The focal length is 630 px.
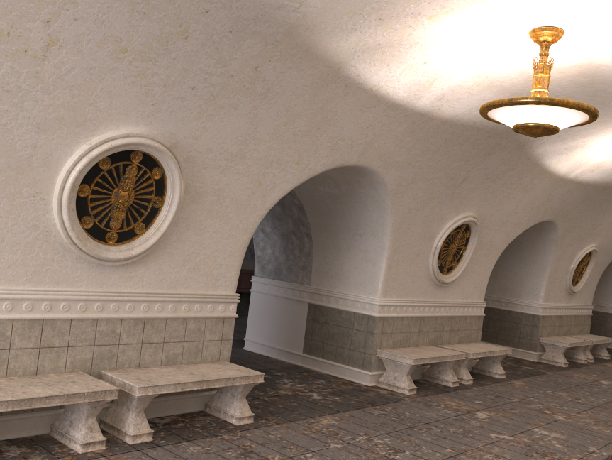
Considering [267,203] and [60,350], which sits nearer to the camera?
[60,350]

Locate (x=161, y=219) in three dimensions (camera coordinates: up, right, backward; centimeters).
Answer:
(10, -134, -582)

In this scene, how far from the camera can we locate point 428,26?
5.61 meters

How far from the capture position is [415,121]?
7272 mm

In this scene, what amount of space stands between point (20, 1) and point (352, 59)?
2.90m

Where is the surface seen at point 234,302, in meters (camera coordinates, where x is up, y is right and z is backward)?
(-0.78, -0.77, -6.77)

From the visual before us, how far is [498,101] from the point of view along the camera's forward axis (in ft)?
17.9

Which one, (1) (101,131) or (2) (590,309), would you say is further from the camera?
(2) (590,309)

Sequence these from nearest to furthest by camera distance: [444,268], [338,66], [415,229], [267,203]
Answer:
[338,66] → [267,203] → [415,229] → [444,268]

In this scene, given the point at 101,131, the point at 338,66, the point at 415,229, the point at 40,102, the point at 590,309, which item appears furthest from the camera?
the point at 590,309

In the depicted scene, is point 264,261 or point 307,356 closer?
point 307,356

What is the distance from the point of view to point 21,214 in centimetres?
494

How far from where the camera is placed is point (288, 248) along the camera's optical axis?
32.9ft

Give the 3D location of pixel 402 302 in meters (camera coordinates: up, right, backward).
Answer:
(-1.06, 1.41, -9.25)

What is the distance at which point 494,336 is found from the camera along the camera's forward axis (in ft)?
45.7

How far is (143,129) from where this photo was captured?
533 cm

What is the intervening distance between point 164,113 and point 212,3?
1072 mm

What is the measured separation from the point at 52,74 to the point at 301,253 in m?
5.75

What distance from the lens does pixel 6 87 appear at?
14.6 ft

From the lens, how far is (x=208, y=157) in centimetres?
594

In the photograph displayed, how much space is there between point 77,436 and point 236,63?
3.32 metres

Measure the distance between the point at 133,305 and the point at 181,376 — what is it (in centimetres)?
80

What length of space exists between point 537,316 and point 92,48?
37.1 feet
